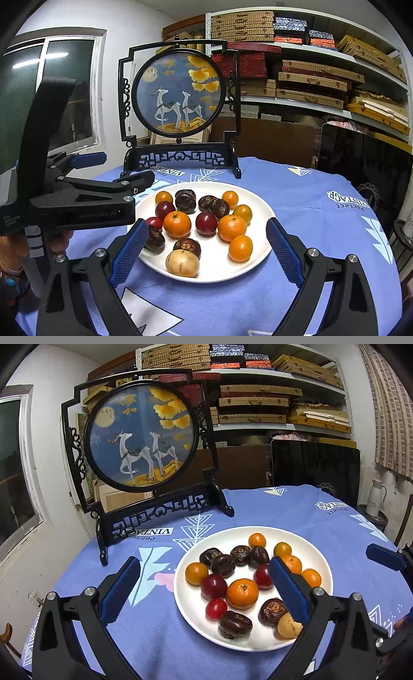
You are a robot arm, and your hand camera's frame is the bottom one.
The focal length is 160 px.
Prompt: Is it the case that the white plate located at (320, 561) is closer to the camera than the surface at (276, 452)? (Y/N)
Response: Y

Prompt: Depth reading at the dark panel located at (315, 468)? Give it in centimeters. Reply in plain English.
Response: The z-distance from the camera to the dark panel located at (315, 468) is 96.5 cm.

Prompt: Report the depth value at the surface at (321, 486). Give it in centimeters. Reply in plain English.
Response: The surface at (321, 486) has a depth from the camera of 100.1 cm.

Prompt: I'd like the distance from the camera to the black-framed round deer screen located at (144, 439). Give it in centimeters. Reply in plain English.
Response: The black-framed round deer screen located at (144, 439) is at a depth of 34.6 cm.

Prompt: Please compute the straight-line distance between the black-framed round deer screen located at (144, 439) and the surface at (148, 403). Give it in centimeters. Reply in plain English.
Response: The surface at (148, 403) lies at a distance from the black-framed round deer screen located at (144, 439) of about 9.9 cm.

Prompt: Taking depth into account, what's the distance between the white plate located at (320, 561) and the dark panel located at (315, 468)? Give it in centimeters. Reply in plain English.
Response: In the real scene, the white plate located at (320, 561) and the dark panel located at (315, 468) are separated by 108.6 cm, point to point.

Prompt: Please report the distance between the lens and the surface at (148, 403). Give it in centimeters. Reply in plain English.
Response: By my estimate, the surface at (148, 403) is 31.3 cm from the camera.

